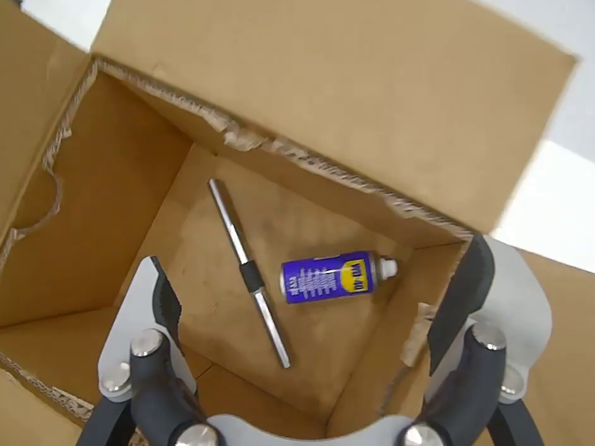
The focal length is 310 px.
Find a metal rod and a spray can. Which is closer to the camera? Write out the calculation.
Metal rod: at (248, 271), depth ≈ 33.0 cm
Spray can: at (335, 277), depth ≈ 29.5 cm
Compare the depths: 29.5 < 33.0
Closer: spray can
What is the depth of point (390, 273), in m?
0.303
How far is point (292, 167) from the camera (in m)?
0.238
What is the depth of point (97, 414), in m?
0.076
